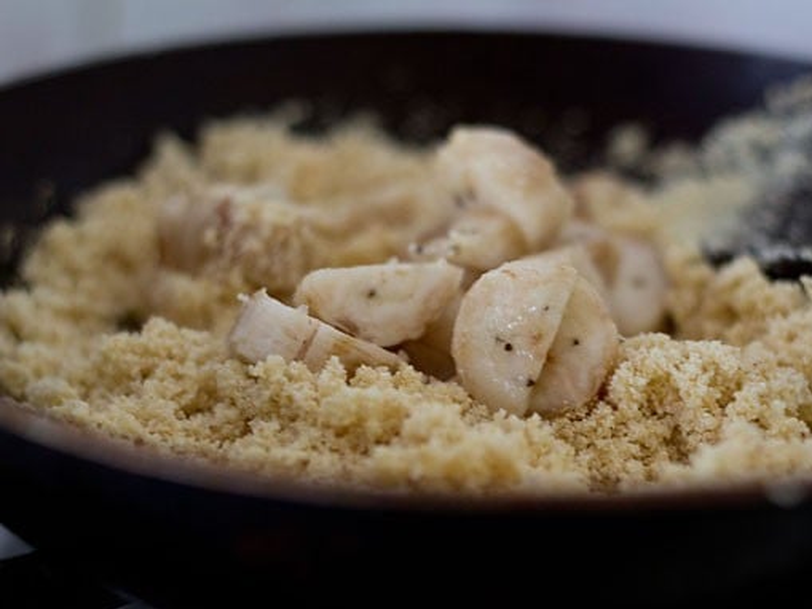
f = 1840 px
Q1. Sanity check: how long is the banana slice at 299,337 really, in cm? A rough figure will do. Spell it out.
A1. three centimetres

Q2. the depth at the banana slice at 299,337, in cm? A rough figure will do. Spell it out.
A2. thirty-five centimetres

